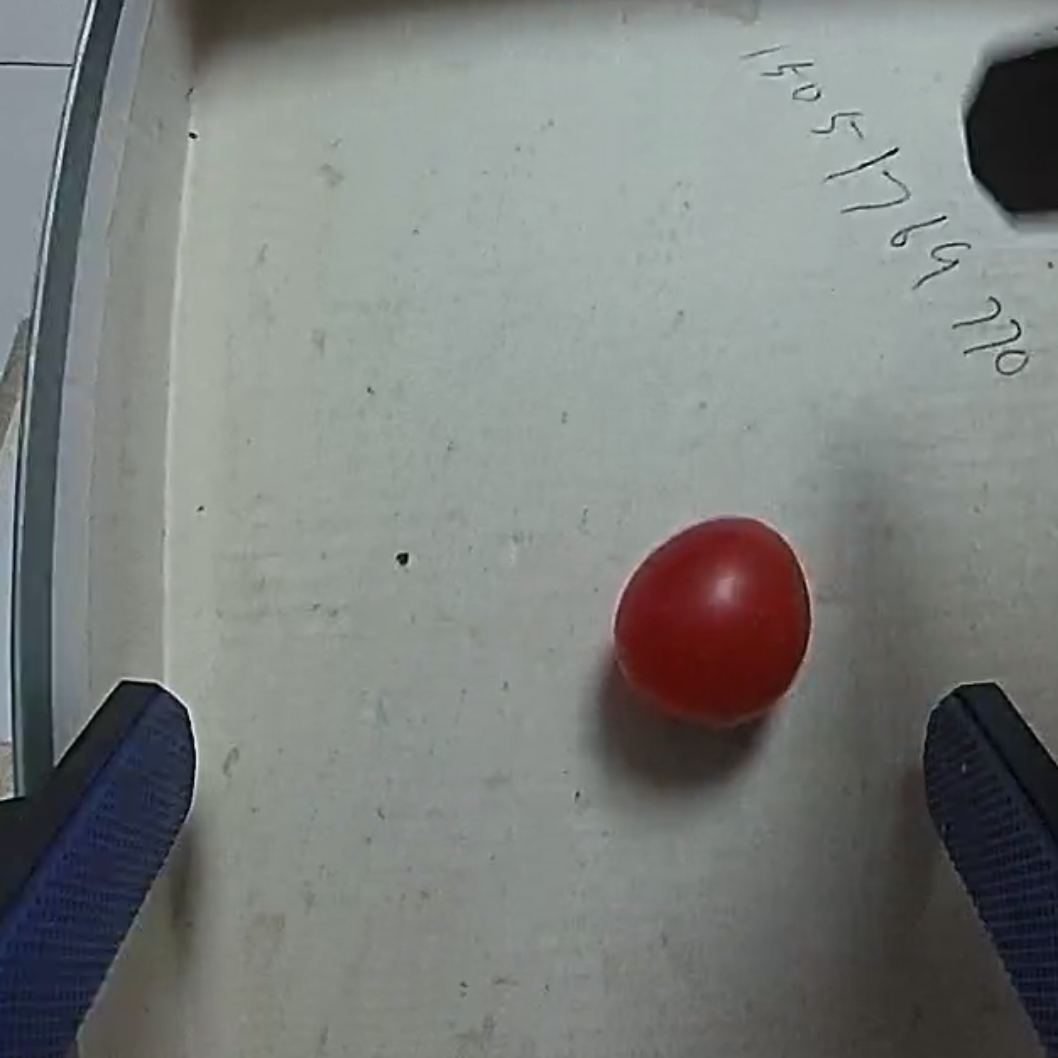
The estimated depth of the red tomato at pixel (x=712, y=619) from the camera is 11 cm.
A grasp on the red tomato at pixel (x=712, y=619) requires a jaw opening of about 2 cm.
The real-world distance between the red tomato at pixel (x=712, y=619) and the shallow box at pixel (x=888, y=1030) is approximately 6 cm.
